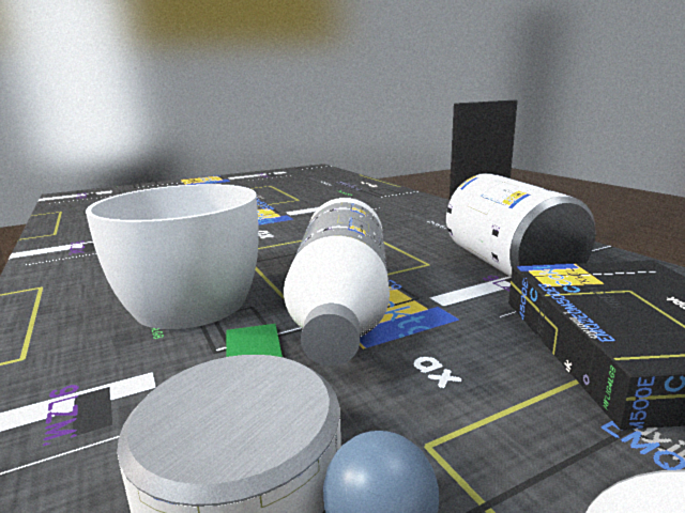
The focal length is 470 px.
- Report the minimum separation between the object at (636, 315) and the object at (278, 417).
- 12.9 centimeters
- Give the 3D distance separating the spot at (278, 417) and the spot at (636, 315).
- 20.3 centimeters
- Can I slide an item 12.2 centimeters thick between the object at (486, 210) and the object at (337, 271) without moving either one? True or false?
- false
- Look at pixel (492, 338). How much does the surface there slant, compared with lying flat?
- 0 deg
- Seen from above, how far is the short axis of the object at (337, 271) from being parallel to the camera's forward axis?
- 87 deg
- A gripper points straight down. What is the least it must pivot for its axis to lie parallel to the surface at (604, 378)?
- 0 deg
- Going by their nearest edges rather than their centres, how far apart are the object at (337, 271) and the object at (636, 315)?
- 8.9 centimeters
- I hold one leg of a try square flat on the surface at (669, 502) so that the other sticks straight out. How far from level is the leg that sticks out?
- 61 deg
